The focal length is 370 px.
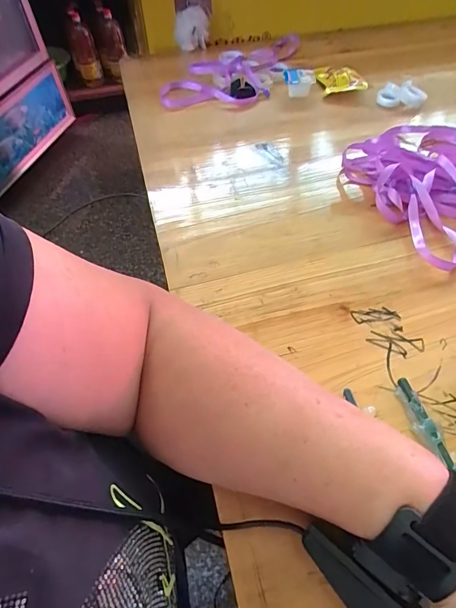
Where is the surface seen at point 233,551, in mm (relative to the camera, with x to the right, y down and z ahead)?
(3, 157, 233)

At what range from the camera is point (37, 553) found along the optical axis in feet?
0.49

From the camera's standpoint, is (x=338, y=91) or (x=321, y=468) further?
(x=338, y=91)

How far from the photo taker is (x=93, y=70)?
6.710 feet

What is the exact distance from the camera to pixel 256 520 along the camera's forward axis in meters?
0.23

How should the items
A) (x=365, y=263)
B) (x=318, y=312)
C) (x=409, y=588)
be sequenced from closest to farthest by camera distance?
(x=409, y=588) < (x=318, y=312) < (x=365, y=263)

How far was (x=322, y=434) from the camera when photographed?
196mm

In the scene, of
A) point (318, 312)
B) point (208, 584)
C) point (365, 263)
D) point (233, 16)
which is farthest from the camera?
point (208, 584)

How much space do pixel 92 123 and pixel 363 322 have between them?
1930 mm

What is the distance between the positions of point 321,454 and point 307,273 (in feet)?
0.68

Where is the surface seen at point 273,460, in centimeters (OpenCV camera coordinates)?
(2.5, 8.5, 20.0)

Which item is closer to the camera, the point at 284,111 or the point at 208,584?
the point at 284,111

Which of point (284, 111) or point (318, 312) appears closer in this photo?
point (318, 312)

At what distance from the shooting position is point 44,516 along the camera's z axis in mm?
159

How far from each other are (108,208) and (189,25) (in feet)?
3.31

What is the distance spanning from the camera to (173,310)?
251mm

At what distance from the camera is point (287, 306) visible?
1.120 feet

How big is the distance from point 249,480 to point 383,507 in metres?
0.07

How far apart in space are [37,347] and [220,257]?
0.756 feet

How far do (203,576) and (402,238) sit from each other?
82.2 cm

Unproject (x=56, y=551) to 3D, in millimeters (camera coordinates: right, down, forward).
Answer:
(-73, 106, 157)

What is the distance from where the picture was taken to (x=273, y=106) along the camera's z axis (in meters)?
0.55

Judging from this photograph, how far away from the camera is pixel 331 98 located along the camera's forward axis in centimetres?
56.2
